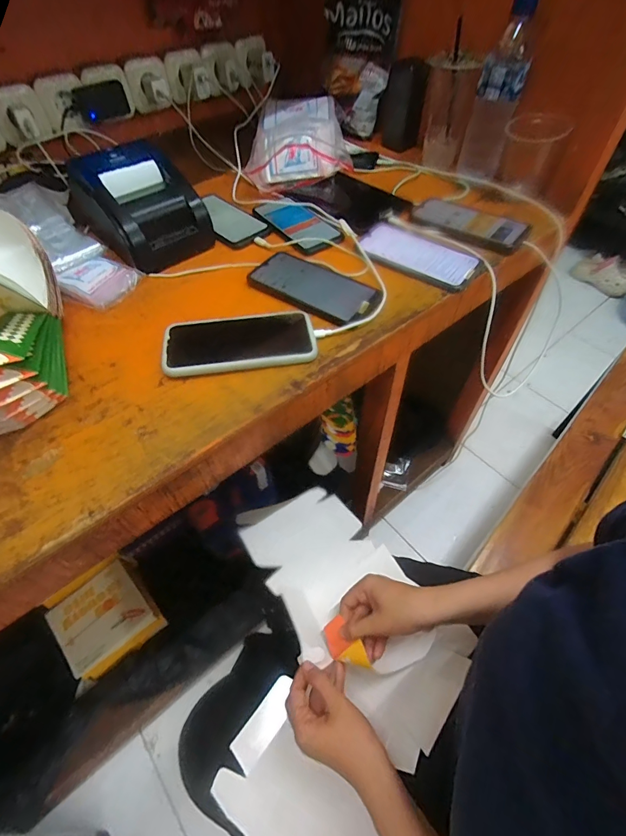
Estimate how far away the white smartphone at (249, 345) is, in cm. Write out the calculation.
Edges: (161, 354), (316, 338)
Actual size across the view: about 17.8 cm
Size in the image = sqrt((316 - 161)^2 + (354 - 338)^2) = 156 px
Focal length: about 380 px
Distance = focal length * actual size / size in the image = 380 * 17.8 / 156 = 43.4 cm
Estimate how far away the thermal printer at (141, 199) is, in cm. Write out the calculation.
Edges: (105, 150), (160, 272)
Actual size across the view: about 19.3 cm
Size in the image = sqrt((160 - 105)^2 + (272 - 150)^2) = 134 px
Distance = focal length * actual size / size in the image = 380 * 19.3 / 134 = 54.7 cm
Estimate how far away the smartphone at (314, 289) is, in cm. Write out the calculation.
Edges: (260, 265), (370, 314)
Actual size across the view: about 15.7 cm
Size in the image = sqrt((370 - 260)^2 + (314 - 265)^2) = 120 px
Distance = focal length * actual size / size in the image = 380 * 15.7 / 120 = 49.7 cm
